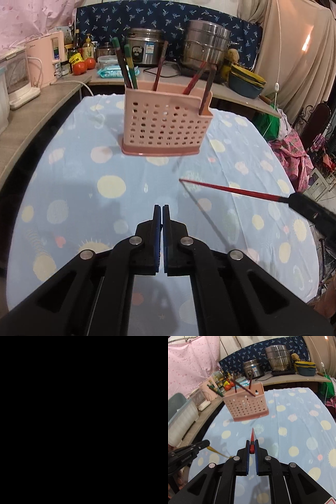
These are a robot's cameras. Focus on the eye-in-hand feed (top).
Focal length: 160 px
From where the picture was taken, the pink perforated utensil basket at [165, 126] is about 12 in away.
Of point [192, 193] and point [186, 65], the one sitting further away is point [186, 65].
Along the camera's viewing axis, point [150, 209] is 10 in out.
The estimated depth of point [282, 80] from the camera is 36 in.
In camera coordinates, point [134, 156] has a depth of 13 in.
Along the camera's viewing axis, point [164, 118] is 11 in out.
